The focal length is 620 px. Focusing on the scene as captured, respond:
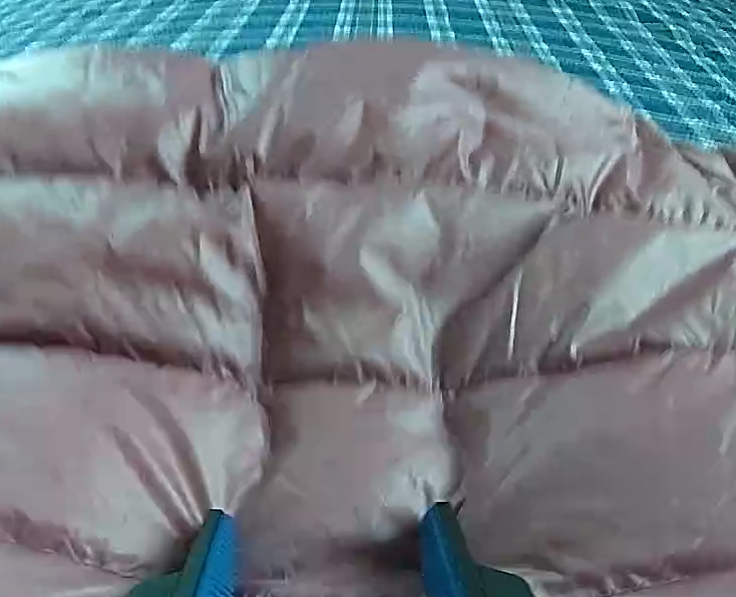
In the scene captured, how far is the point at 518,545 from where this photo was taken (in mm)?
116

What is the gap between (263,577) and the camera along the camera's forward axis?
11.2 centimetres

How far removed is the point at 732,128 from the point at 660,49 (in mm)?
137

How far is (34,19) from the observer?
20.69 inches

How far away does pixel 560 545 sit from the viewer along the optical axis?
0.115m

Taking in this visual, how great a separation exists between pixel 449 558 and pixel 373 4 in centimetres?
47.8

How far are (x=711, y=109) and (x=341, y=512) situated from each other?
14.35 inches

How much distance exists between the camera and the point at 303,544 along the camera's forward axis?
0.115 m

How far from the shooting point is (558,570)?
0.368 feet

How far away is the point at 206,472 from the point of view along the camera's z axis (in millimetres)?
122

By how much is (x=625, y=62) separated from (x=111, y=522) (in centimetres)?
43.1

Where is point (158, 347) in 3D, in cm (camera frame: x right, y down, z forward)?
(-4.9, 1.1, 13.9)

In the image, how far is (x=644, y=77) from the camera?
378 millimetres

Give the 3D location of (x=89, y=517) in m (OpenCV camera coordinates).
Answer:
(-0.056, 0.043, 0.110)

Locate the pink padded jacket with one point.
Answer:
[323,327]
